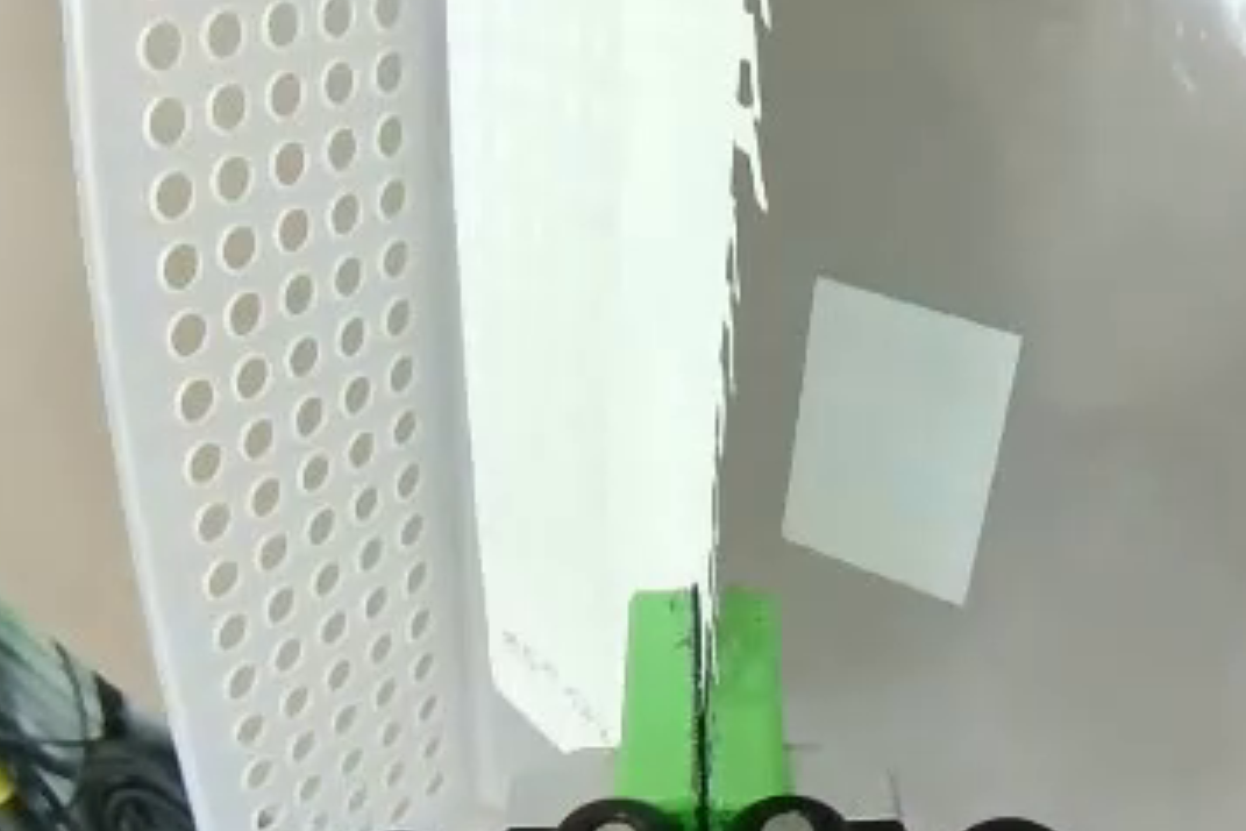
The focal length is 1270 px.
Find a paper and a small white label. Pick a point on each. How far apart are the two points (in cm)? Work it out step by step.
Paper: pixel (605, 155), depth ≈ 20.9 cm
Small white label: pixel (902, 445), depth ≈ 20.5 cm
Difference in the image plane ≈ 6.8 cm
Depth difference = 20.9 − 20.5 = 0.4 cm
Straight-line distance = √(difference in the image plane² + depth difference²) = √(6.8² + 0.4²) = 6.8 cm
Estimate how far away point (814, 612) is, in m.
0.23
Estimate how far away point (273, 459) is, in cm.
22.1
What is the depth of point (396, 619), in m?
0.26
